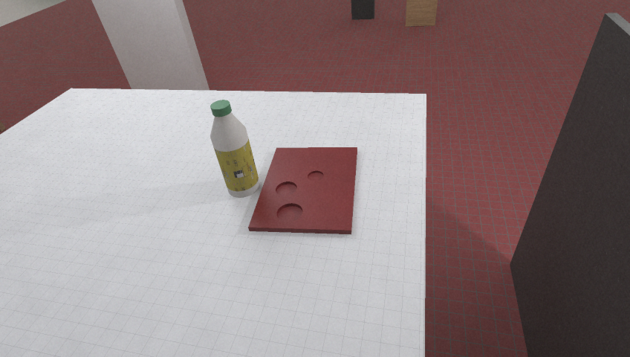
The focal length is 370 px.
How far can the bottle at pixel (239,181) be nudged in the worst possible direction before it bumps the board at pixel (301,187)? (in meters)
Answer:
0.01
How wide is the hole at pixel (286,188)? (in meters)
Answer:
0.04
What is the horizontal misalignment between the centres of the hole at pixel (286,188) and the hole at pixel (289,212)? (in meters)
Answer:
0.06
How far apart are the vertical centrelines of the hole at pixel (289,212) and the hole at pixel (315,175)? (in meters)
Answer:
0.10
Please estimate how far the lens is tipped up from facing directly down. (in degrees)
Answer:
51
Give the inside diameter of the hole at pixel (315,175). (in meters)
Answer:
0.03
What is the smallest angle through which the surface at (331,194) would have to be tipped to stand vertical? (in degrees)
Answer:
90
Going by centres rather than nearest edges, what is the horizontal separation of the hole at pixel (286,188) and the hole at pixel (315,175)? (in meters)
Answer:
0.06
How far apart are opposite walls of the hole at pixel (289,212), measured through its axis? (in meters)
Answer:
0.04
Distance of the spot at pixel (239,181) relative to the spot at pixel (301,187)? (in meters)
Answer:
0.11
